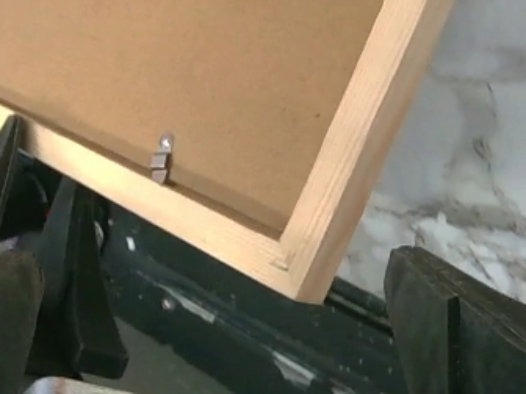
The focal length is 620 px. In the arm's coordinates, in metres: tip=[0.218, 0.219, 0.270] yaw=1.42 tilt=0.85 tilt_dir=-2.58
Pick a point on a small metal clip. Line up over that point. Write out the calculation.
Small metal clip: at (162, 160)
Spot straight below the gripper: (336, 196)
Offset right in the image ≈ -0.084 m
Offset up in the image ≈ -0.002 m
Image right, in the arm's axes = (cos(yaw), sin(yaw)) = (cos(1.42), sin(1.42)) = (0.150, 0.989)
Image up, in the arm's axes = (-sin(yaw), cos(yaw)) = (-0.989, 0.150)
Move = offset right · image right + offset up · image up = -0.084 · (0.150, 0.989) + (-0.002) · (-0.989, 0.150) = (-0.011, -0.083) m
New position = tip + move = (0.218, 0.219) + (-0.011, -0.083) = (0.207, 0.136) m
Length of the move = √((-0.011)² + (-0.083)²) = 0.084 m
Lined up to begin with (within 0.02 m)? 0.084 ≥ 0.02, so no
